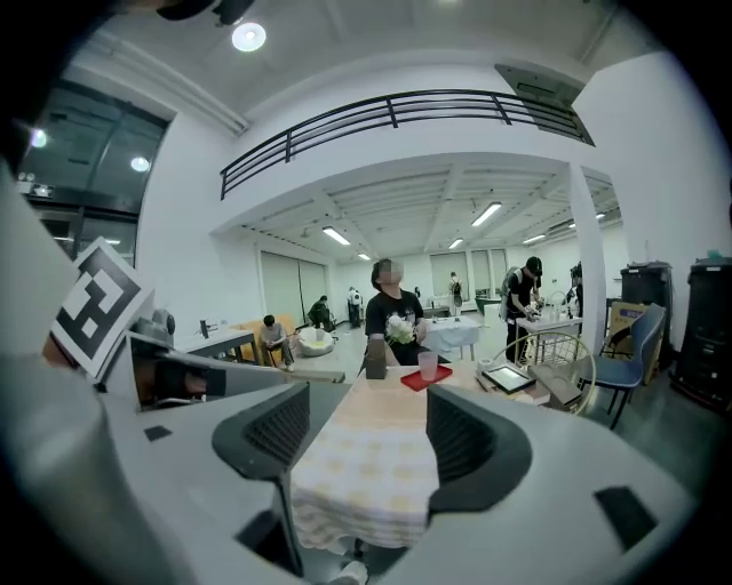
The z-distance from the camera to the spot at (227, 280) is 248.8 cm.
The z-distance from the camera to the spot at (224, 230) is 220.0 cm.
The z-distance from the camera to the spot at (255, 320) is 303.5 cm.
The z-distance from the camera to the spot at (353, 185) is 219.4 cm.
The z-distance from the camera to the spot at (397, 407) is 47.2 cm.
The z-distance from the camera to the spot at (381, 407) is 48.3 cm.
